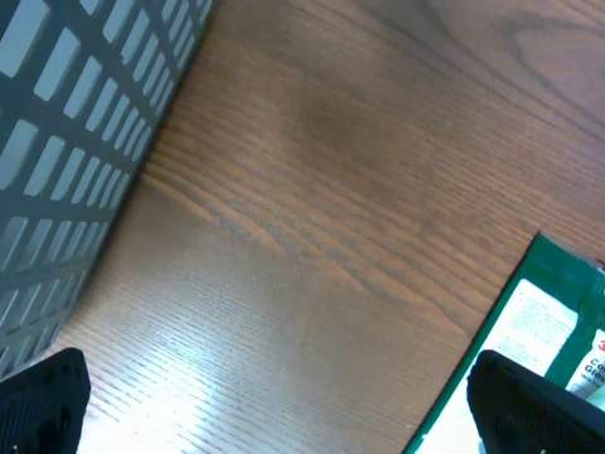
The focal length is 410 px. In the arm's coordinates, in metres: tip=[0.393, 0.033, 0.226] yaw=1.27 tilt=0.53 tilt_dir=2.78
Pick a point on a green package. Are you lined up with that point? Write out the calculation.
Green package: at (572, 323)
Where the gripper would land: (263, 292)
Error right in the picture: about 0.246 m
Error up in the picture: about -0.023 m
Picture right, in the arm's axes = (cos(yaw), sin(yaw)) = (cos(1.27), sin(1.27)) = (0.296, 0.955)
Picture up, in the arm's axes = (-sin(yaw), cos(yaw)) = (-0.955, 0.296)
Move = error right * picture right + error up * picture up = 0.246 * (0.296, 0.955) + (-0.023) * (-0.955, 0.296) = (0.095, 0.228) m
Goal = tip + move = (0.393, 0.033) + (0.095, 0.228) = (0.488, 0.261) m
Length of the move = sqrt(0.095^2 + 0.228^2) = 0.247 m
Lined up (within 0.02 m)? 0.247 >= 0.02, so no
